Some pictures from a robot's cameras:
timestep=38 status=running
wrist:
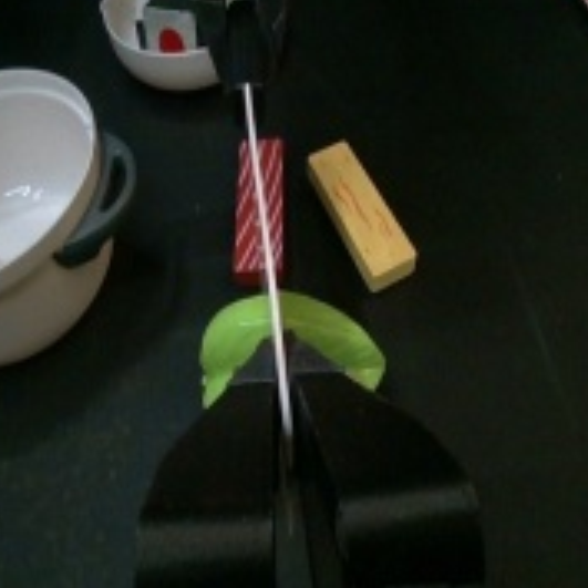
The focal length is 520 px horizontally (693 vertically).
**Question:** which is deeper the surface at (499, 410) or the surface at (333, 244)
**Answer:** the surface at (333, 244)

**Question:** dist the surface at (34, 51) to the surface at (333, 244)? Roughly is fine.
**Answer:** around 25 cm

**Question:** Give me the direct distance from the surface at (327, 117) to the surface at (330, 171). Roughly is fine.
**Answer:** around 5 cm

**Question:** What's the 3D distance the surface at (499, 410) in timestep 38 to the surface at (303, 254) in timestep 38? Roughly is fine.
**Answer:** around 11 cm

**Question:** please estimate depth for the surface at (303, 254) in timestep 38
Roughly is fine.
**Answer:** around 27 cm

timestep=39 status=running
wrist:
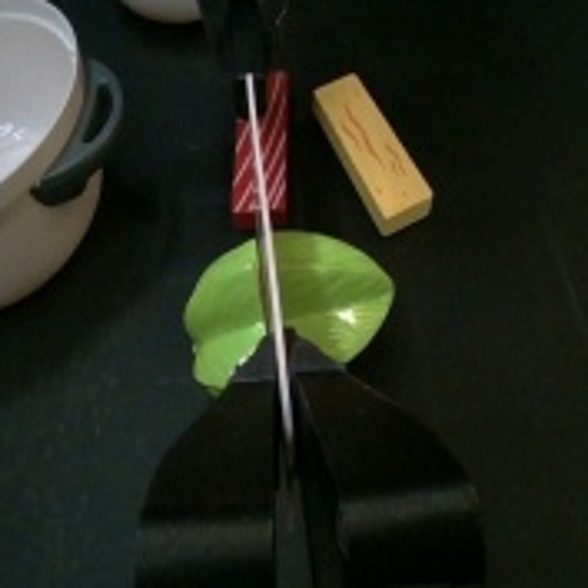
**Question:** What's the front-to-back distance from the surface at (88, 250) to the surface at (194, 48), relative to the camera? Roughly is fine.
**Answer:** around 6 cm

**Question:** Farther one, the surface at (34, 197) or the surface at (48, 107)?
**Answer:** the surface at (48, 107)

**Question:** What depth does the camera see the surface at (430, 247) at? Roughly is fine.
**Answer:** around 23 cm

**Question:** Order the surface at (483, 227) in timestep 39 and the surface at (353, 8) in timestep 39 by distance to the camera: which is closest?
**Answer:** the surface at (483, 227) in timestep 39

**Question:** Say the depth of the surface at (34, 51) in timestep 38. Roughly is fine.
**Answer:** around 36 cm

